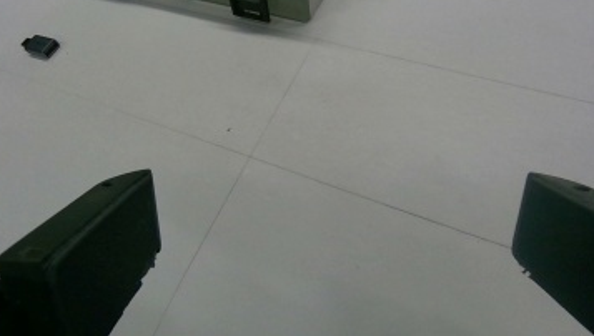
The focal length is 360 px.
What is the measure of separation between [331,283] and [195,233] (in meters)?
0.073

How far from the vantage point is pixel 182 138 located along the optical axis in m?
0.212

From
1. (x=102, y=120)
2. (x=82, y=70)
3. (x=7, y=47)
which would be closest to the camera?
(x=102, y=120)

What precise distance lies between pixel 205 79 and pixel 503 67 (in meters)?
0.180

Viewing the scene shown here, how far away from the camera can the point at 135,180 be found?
0.084 meters

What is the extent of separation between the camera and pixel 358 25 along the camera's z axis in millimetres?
235

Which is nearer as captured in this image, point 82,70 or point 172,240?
point 172,240

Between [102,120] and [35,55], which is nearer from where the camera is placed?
[102,120]

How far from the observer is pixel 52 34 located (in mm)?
271

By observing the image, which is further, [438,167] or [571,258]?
[438,167]

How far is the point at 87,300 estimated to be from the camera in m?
0.064

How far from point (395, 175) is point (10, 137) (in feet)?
0.780

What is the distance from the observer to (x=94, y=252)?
0.215 ft

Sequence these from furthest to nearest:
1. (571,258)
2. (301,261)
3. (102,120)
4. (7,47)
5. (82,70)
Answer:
(7,47) → (82,70) → (102,120) → (301,261) → (571,258)

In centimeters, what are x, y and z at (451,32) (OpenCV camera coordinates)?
(9.7, -8.5, 22.3)

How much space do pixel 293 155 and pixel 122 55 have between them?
0.489 ft

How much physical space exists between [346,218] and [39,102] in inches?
8.56

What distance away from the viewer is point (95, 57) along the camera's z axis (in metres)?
0.254

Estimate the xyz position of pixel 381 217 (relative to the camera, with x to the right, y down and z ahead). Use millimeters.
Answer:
(41, 24, 176)

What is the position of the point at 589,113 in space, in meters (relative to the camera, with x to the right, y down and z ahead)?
(0.154, -0.029, 0.187)

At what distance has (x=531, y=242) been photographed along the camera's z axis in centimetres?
8.6

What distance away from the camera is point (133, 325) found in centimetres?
16.8

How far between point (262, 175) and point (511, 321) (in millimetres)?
132
